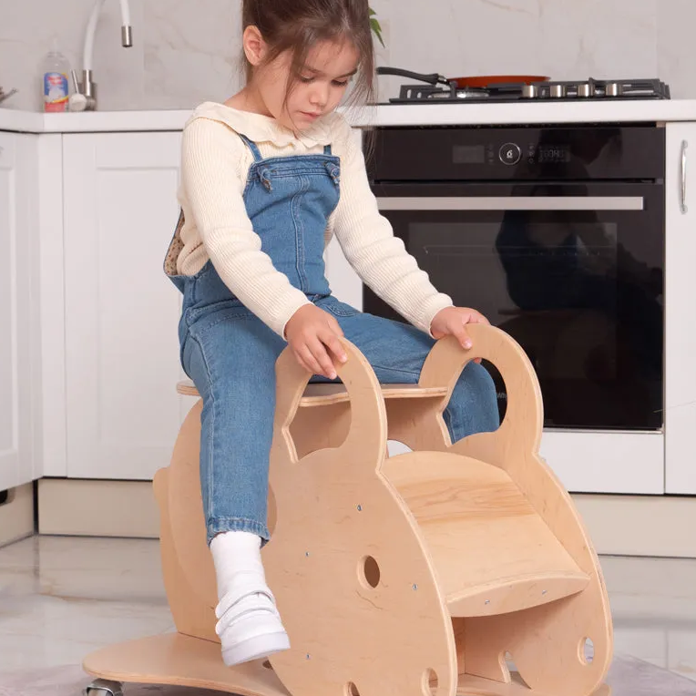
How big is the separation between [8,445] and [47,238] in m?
0.49

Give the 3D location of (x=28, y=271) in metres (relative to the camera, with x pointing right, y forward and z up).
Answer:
(-0.70, 5.44, 0.17)

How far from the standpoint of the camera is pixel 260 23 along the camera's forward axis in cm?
328

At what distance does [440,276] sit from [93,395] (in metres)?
0.83

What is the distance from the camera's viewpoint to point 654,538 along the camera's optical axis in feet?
17.0

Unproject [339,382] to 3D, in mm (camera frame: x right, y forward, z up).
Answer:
(-12, 3445, -47)

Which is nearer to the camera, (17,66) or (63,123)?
(63,123)

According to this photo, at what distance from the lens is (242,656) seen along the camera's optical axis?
280 cm

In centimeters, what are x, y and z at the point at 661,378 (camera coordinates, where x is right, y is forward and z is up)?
(64, 507, -6)

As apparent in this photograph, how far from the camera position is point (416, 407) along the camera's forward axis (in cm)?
341

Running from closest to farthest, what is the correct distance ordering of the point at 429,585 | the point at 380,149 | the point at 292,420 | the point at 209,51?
the point at 429,585, the point at 292,420, the point at 380,149, the point at 209,51

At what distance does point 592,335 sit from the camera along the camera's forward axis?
16.8 ft

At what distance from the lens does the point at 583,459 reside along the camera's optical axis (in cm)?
513

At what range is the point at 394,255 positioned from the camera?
3.60 m

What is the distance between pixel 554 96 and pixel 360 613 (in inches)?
95.7

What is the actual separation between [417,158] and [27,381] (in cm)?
100

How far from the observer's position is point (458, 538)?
290 centimetres

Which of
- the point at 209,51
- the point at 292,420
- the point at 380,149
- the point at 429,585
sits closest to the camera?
the point at 429,585

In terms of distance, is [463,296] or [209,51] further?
[209,51]

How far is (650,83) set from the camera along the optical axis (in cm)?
526

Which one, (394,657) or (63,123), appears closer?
(394,657)

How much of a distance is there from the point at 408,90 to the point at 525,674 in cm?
263

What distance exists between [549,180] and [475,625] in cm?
196
